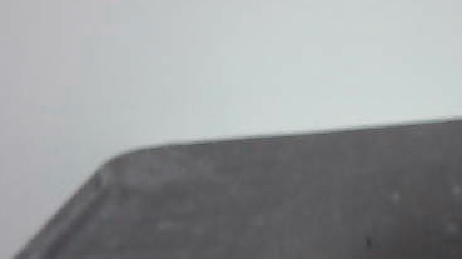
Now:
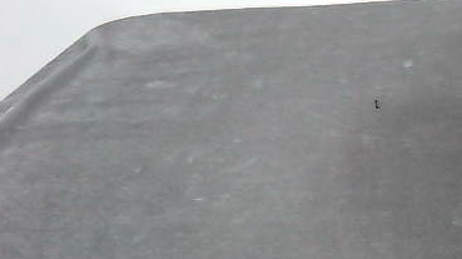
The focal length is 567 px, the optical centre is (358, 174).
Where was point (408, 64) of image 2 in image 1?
[396, 197]
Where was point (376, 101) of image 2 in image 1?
[367, 239]
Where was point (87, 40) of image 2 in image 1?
[100, 177]
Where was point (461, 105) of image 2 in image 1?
[444, 243]
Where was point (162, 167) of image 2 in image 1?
out of view
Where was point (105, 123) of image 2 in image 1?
out of view
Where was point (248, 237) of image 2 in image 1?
out of view
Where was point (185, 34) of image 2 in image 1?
[191, 167]
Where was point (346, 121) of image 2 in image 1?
out of view
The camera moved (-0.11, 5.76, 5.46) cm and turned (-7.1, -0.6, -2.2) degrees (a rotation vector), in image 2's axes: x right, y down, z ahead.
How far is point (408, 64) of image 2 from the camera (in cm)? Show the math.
Match in image 1: (396, 197)
Lens distortion: small
With the camera's turn undone = (396, 197) rotated by (7.1, 0.6, 2.2) degrees = (403, 128)
Shift in y = 128 - 64 = 64 px
Pixels from centre = 128 - 174 = -46 px
Depth = (focal length × move down - pixels from centre × move ahead) / shift = (567 × 5.76 - (-46) × 5.46) / 64 = (3265.92 - (-251.16)) / 64 = 3517.08 / 64 = 55.0 cm
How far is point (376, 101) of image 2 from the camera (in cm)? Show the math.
Match in image 1: (367, 239)
Lens distortion: small
With the camera's turn undone = (367, 239) rotated by (7.1, 0.6, 2.2) degrees = (372, 169)
Shift in y = 169 - 101 = 68 px
Pixels from centre = 169 - 174 = -5 px
Depth = (focal length × move down - pixels from centre × move ahead) / shift = (567 × 5.76 - (-5) × 5.46) / 68 = (3265.92 - (-27.3)) / 68 = 3293.22 / 68 = 48.4 cm
